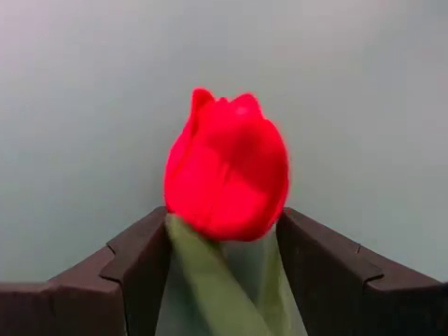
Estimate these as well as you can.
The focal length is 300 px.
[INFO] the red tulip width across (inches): 1.3
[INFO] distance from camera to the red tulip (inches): 3.1
